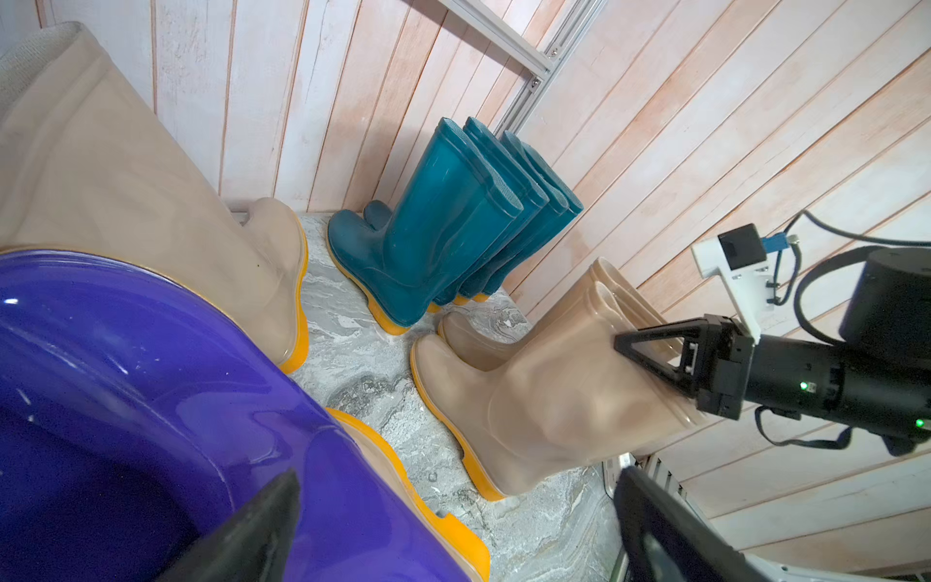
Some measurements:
Q1. Towing the glossy dark-teal rubber boot at (457, 209) and the beige rain boot at (104, 190) away from the lens together, is the beige rain boot at (104, 190) the trailing one?
(A) yes (B) no
A1. A

Q2. Two claims: the beige rain boot at (104, 190) is to the left of the glossy dark-teal rubber boot at (457, 209), or the beige rain boot at (104, 190) is to the right of the glossy dark-teal rubber boot at (457, 209), from the camera's view. Which direction appears in the true claim: left or right?
(A) right (B) left
A2. B

Q3. In the image, which direction should the beige rain boot at (104, 190) be nudged to increase its distance from the glossy dark-teal rubber boot at (457, 209), right or left?
(A) left (B) right
A3. A

Q4. Moving the glossy dark-teal rubber boot at (457, 209) and the beige rain boot at (104, 190) only sideways so that one eclipses the other as seen from the camera, which gets eclipsed, the beige rain boot at (104, 190) or the glossy dark-teal rubber boot at (457, 209)?
(A) the beige rain boot (B) the glossy dark-teal rubber boot
A4. B

